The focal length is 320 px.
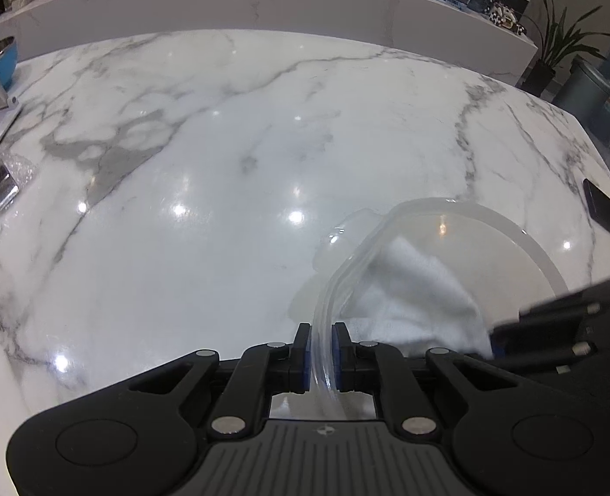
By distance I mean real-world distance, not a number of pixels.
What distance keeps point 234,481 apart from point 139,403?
3.2 centimetres

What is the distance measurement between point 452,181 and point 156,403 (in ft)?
0.99

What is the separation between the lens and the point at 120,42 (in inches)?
13.92

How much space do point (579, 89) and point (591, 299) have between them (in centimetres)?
180.7

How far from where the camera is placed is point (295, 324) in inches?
7.92

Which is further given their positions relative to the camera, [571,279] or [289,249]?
[571,279]

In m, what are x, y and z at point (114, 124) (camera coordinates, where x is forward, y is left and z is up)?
(0.268, 0.193, 0.124)

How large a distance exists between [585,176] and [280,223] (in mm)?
481

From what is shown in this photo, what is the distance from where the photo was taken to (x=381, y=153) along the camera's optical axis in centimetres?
28.8

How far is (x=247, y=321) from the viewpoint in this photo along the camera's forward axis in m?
0.20

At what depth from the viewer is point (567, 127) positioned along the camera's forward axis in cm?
42.7

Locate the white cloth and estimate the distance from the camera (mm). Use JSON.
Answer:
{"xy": [422, 295], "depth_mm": 177}

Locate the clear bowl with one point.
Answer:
[505,225]

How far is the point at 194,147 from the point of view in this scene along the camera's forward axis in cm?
26.3

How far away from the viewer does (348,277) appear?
0.17m

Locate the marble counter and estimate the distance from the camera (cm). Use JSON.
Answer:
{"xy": [231, 160], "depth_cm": 26.0}

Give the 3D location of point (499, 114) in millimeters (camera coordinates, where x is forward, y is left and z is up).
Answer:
(376, -276, 194)

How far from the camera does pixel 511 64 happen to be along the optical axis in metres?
1.17

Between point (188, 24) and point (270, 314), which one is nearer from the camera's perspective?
point (270, 314)

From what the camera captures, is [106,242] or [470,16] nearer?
[106,242]
